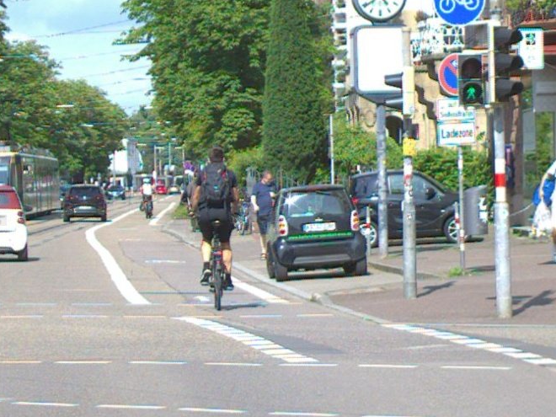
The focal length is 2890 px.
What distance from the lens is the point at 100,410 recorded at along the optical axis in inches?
737

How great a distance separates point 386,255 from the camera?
1857 inches

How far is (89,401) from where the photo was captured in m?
19.6

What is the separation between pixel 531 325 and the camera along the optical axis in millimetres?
28430

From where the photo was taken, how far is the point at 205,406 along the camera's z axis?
19060mm

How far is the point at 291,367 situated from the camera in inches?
905

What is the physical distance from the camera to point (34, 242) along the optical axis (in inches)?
2277
